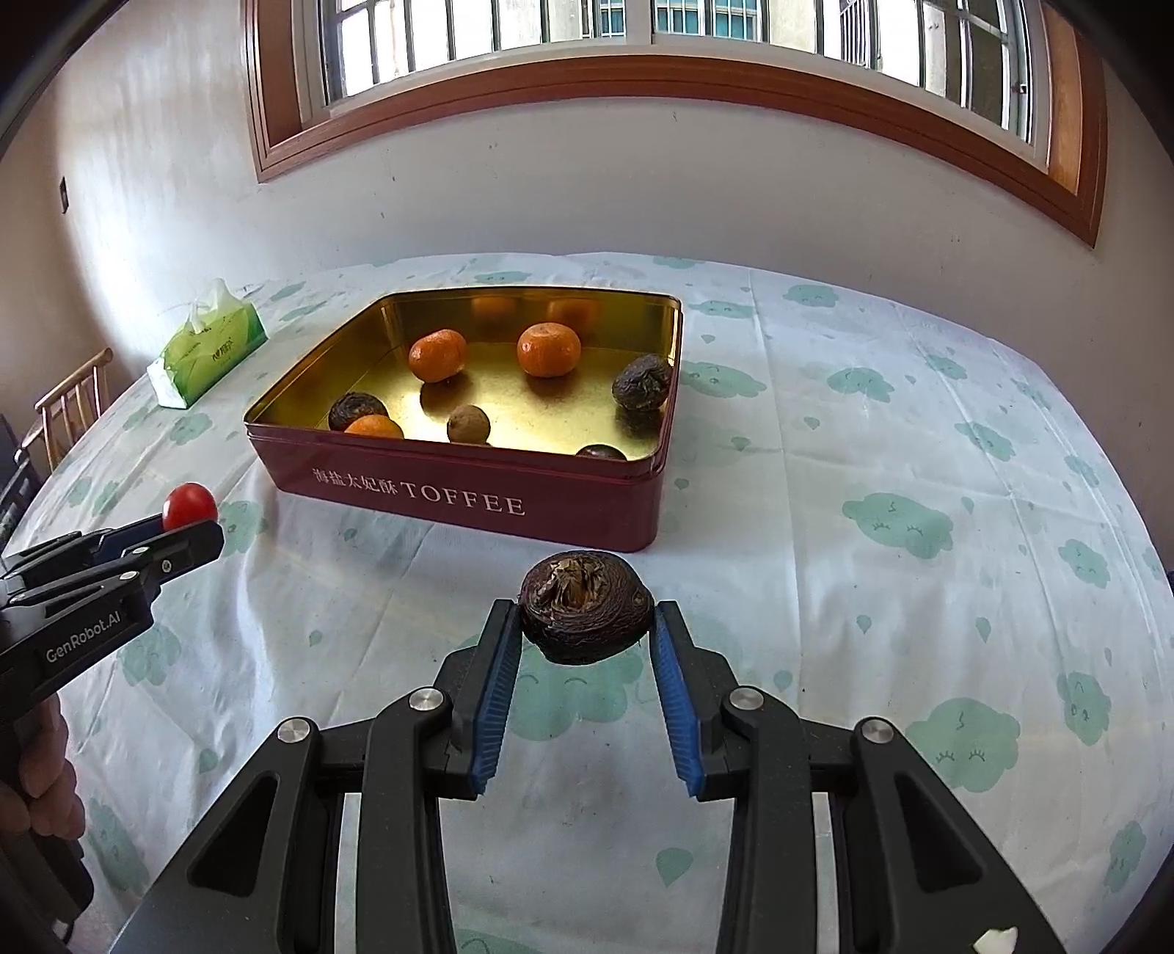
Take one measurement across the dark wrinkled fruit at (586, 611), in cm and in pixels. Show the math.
Physical span ≈ 3.0 cm
Opposite edges: (564, 552), (605, 658)
Apparent span = √((605 − 564)² + (658 − 552)²) = 114 px
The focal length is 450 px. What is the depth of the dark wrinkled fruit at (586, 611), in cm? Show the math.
Distance = focal length × physical span / apparent span = 450 × 3.0 / 114 = 11.8 cm
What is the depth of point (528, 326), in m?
0.320
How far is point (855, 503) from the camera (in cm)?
21.1
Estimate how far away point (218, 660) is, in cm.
15.5
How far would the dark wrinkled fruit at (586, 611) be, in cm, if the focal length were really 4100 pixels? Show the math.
Distance = focal length × physical span / apparent span = 4100 × 3.0 / 114 = 107.9 cm
